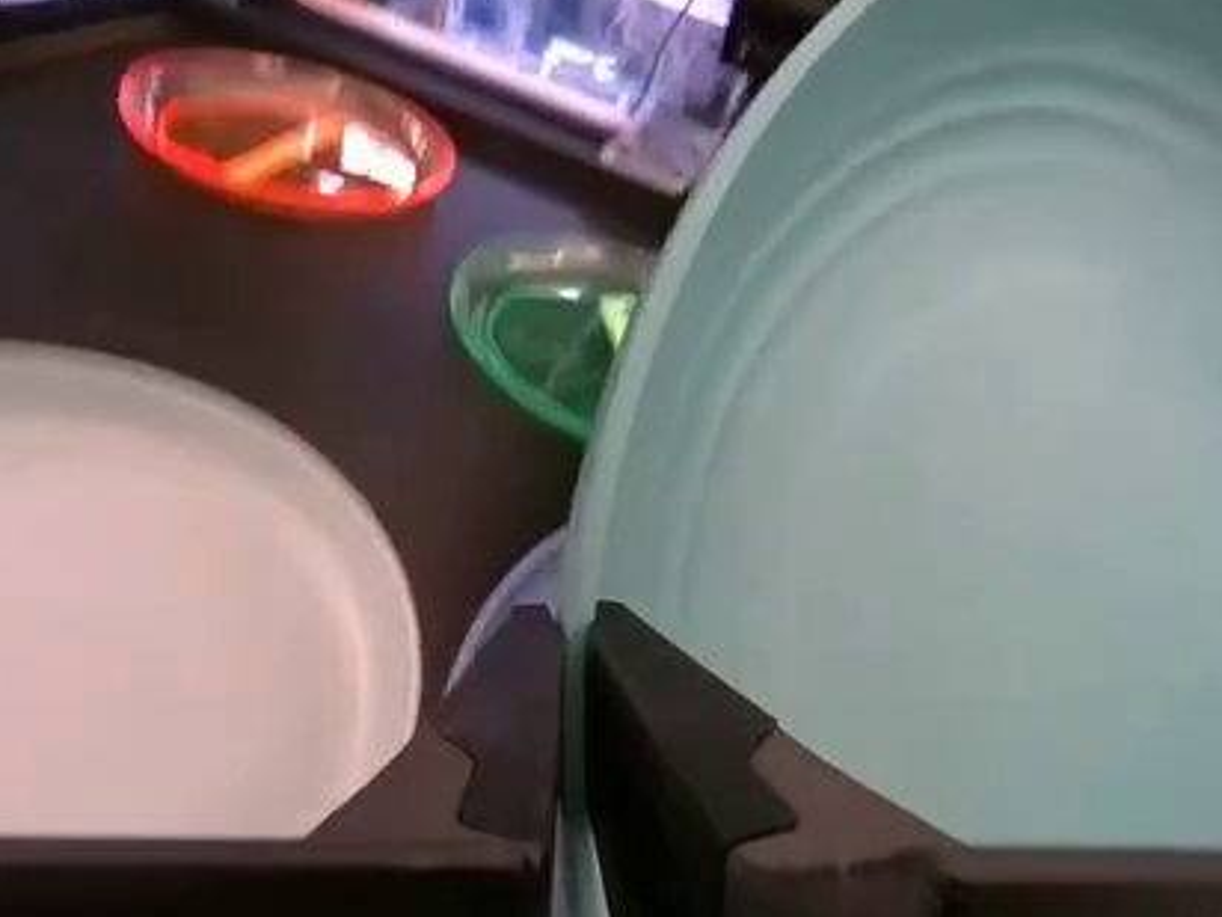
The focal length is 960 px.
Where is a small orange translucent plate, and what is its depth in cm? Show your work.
Location: (274, 129)
Endpoints: (119, 93), (453, 177)
Apparent span = sqrt((453 - 119)^2 + (177 - 93)^2) = 344 px
True span ≈ 16.0 cm
Distance from the camera = focal length * true span / apparent span = 960 * 16.0 / 344 = 44.7 cm
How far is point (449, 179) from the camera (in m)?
0.472
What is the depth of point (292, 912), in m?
0.035
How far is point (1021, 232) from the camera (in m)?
0.142
